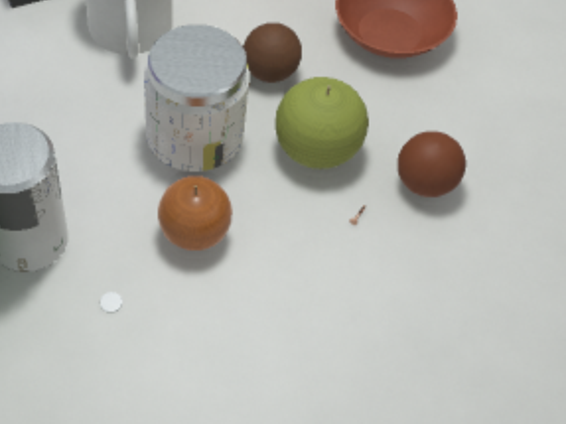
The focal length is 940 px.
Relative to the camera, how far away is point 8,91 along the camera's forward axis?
860 mm

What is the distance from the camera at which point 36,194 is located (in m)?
0.672

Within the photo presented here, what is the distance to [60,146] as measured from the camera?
2.723ft

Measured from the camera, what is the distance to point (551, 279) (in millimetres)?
805

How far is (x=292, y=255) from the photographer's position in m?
0.791

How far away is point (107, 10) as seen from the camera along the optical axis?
2.808 feet

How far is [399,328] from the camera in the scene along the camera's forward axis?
0.764 metres

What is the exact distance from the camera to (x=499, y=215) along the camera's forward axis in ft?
2.741

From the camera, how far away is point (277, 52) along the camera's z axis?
853 millimetres
